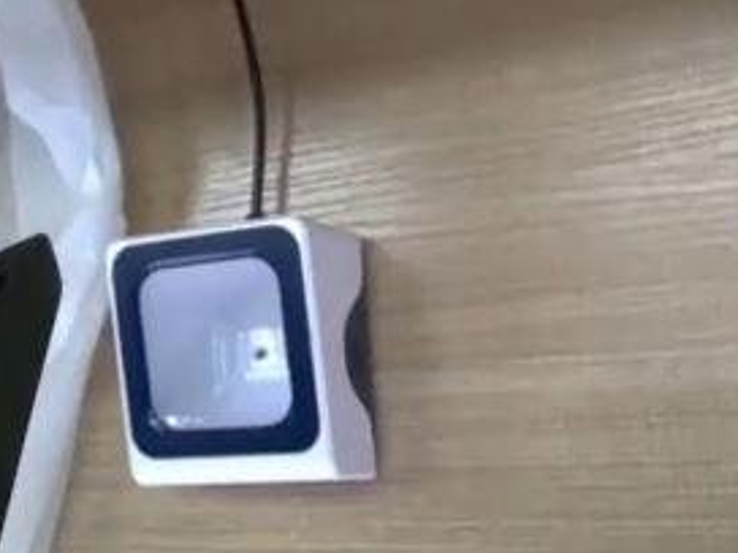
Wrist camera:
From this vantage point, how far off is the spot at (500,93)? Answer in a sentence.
In this image, the depth of the spot at (500,93) is roughly 39.6 cm.
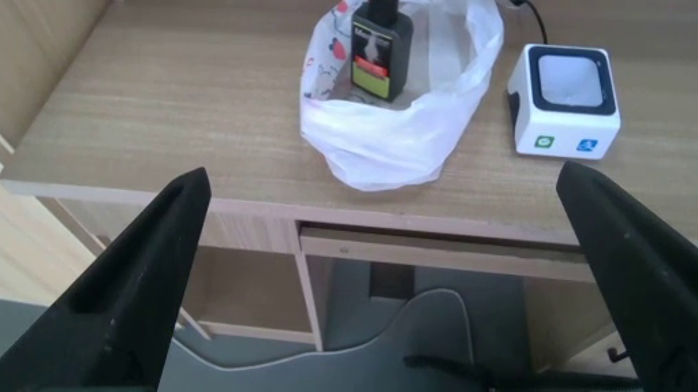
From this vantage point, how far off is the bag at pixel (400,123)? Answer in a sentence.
In this image, the depth of the bag at pixel (400,123) is roughly 40.0 cm.
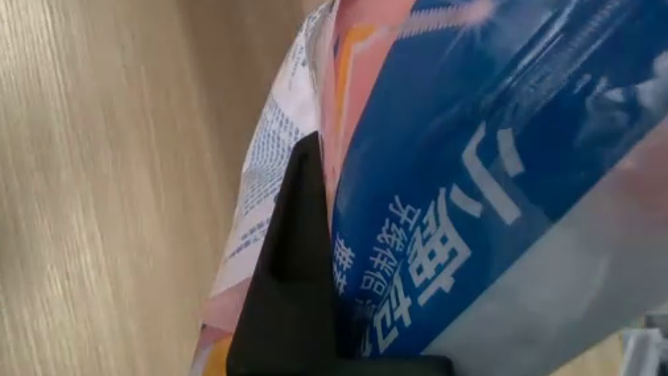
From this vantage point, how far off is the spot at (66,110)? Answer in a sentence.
In this image, the depth of the spot at (66,110) is roughly 34.5 cm.
